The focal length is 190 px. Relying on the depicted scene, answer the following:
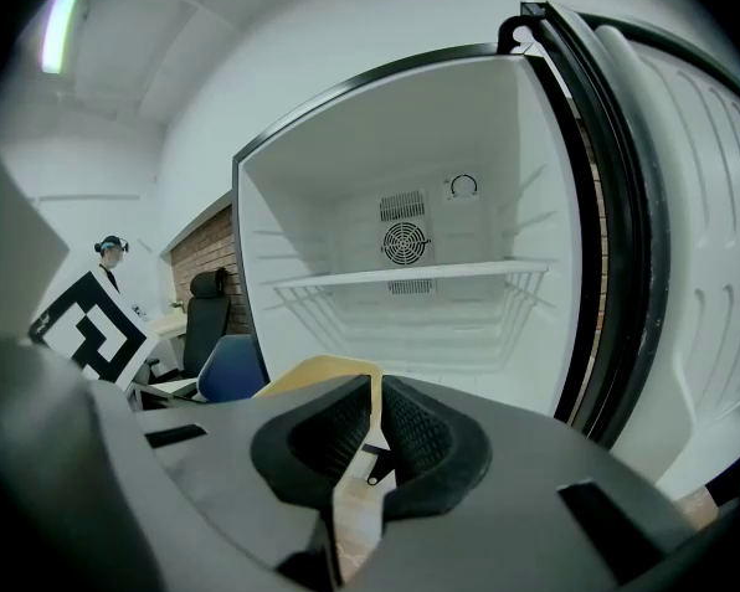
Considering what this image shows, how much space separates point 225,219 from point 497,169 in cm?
134.8

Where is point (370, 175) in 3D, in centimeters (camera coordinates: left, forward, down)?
(0.0, 32.9, -23.7)

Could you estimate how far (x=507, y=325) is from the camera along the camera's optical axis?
0.884 feet

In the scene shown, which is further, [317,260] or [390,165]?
[317,260]

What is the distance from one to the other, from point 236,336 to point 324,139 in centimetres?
74.0

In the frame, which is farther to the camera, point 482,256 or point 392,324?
point 392,324

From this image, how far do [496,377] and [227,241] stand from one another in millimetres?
1388

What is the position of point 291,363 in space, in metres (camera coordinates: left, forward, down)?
(0.144, 0.322, 0.123)

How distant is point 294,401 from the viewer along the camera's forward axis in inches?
2.88

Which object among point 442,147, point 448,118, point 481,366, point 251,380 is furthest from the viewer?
point 251,380

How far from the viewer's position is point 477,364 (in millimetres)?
341

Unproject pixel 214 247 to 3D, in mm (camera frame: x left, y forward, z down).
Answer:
(1075, 1060, -320)

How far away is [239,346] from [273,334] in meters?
0.50

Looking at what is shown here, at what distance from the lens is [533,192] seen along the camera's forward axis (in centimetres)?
13.6

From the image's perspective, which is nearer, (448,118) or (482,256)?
(448,118)

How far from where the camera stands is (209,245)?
1.09 m

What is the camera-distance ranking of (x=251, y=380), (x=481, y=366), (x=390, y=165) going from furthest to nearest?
1. (x=251, y=380)
2. (x=481, y=366)
3. (x=390, y=165)

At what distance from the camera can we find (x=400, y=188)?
13.21 inches

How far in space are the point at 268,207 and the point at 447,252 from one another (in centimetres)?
32.7

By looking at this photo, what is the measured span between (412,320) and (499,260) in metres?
0.21

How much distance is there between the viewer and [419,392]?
0.09m

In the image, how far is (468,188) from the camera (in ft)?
0.93

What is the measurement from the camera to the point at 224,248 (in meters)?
1.01
